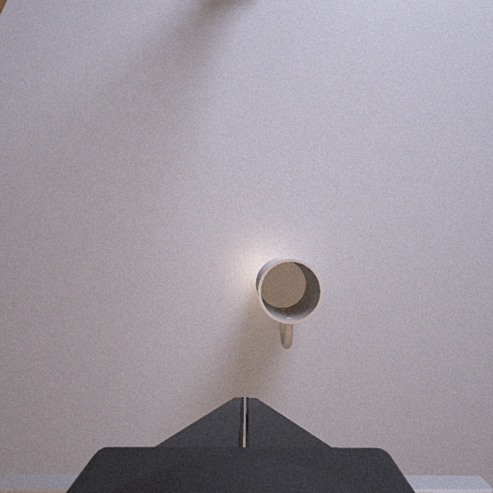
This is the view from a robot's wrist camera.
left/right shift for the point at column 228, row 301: left: 1.0 in
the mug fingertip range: 15.9 in
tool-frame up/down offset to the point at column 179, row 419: down: 6.8 in
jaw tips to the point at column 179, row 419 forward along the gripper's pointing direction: 15.8 in
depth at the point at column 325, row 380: 21.6 in
